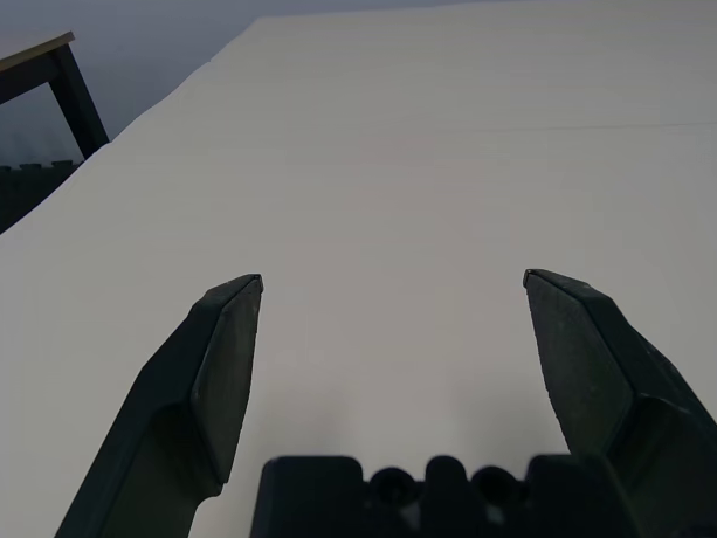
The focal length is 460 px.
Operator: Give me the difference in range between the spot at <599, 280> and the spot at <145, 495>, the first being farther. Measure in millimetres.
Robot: 157 mm
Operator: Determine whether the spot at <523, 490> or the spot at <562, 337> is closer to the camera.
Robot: The spot at <523, 490>
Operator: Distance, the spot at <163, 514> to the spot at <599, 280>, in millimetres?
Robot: 214 mm
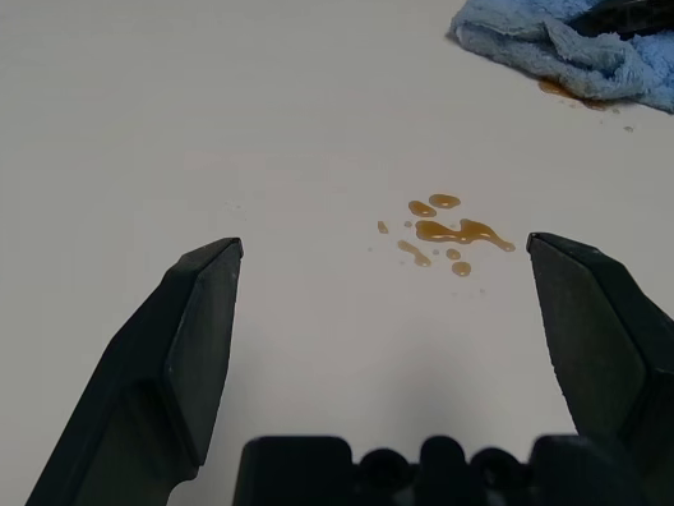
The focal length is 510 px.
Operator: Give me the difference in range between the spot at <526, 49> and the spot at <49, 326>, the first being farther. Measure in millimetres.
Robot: 132 mm
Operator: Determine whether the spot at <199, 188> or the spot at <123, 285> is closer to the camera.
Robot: The spot at <123, 285>
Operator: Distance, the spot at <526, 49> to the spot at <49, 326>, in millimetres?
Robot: 320 mm
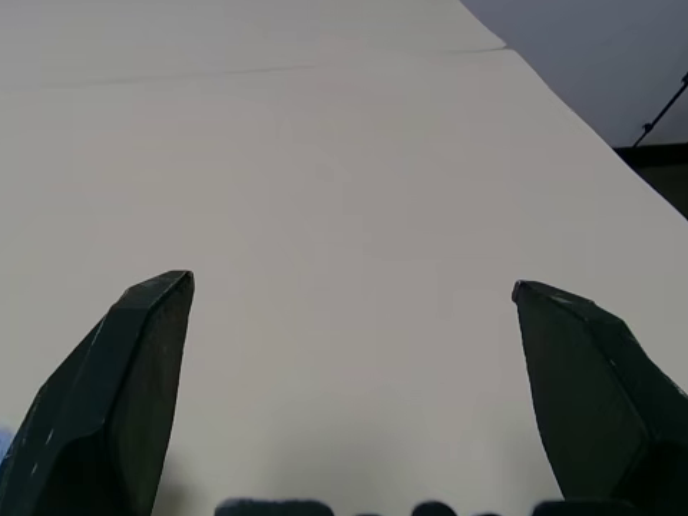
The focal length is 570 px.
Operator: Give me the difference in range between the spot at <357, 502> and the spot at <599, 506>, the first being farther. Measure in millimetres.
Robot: 112 mm
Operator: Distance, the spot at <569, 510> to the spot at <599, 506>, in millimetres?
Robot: 4 mm
